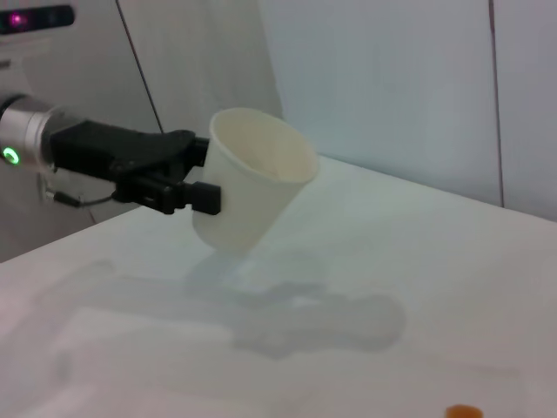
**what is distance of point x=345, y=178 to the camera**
approximately 74.5 cm

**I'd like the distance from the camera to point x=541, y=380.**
approximately 35.7 cm

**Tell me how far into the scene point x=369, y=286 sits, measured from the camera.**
approximately 49.3 cm

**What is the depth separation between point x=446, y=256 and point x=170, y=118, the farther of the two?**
approximately 168.8 cm

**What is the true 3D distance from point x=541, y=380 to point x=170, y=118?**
approximately 201.8 cm

